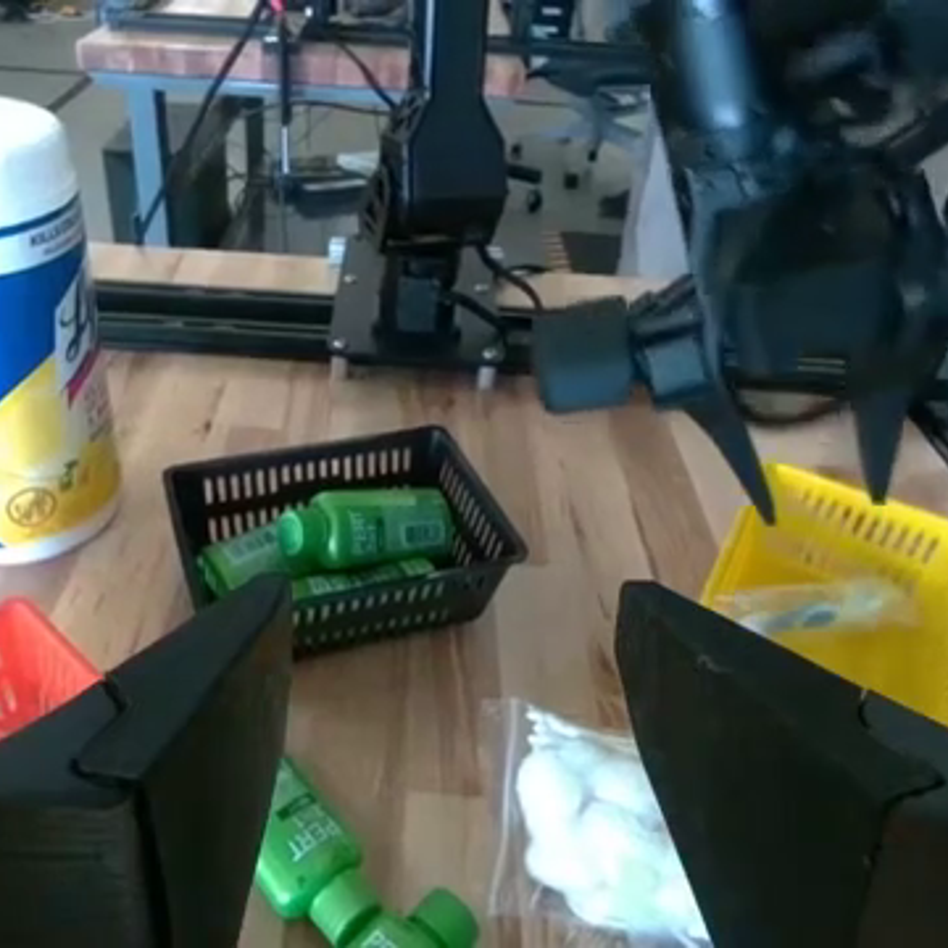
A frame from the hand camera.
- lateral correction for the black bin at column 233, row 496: left
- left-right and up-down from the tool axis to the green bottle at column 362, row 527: 2.1 cm to the left; 10.9 cm down
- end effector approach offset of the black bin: 32.2 cm
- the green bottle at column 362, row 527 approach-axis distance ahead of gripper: 28.9 cm
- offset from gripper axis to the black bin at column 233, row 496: 9.0 cm to the left; 10.5 cm down
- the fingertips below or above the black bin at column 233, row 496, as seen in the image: below
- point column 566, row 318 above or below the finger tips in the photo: above
